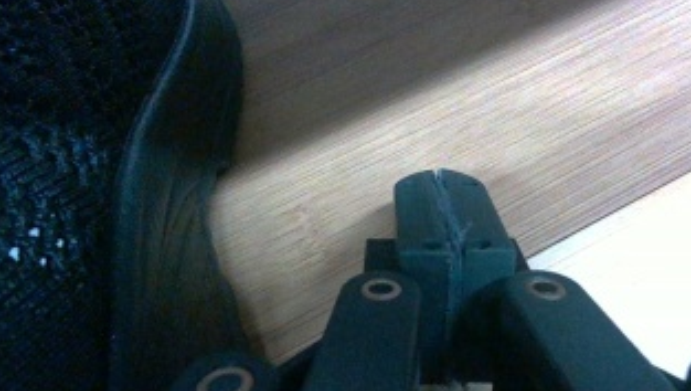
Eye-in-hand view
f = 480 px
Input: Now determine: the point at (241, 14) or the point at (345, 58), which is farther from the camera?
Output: the point at (241, 14)
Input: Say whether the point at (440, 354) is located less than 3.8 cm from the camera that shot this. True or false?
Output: false
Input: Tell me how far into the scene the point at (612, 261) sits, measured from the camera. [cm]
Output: 10.1 cm
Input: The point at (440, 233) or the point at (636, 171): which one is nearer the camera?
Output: the point at (440, 233)
